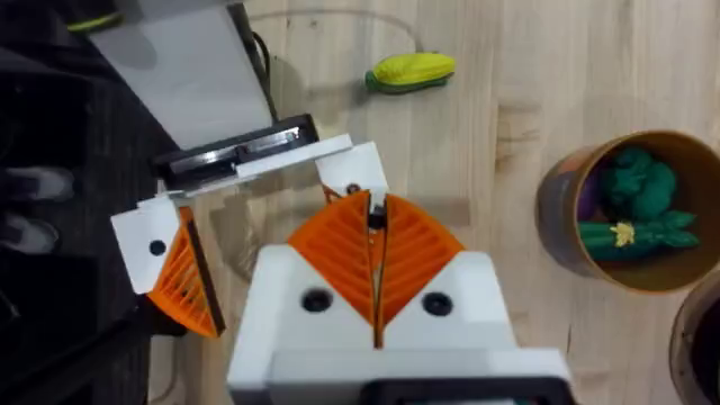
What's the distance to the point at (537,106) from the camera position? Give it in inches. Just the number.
17.5
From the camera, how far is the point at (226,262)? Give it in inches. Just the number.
17.4
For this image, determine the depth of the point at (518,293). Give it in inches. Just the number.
17.5
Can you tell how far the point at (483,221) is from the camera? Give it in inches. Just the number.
17.5
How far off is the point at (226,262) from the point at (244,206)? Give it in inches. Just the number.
2.5
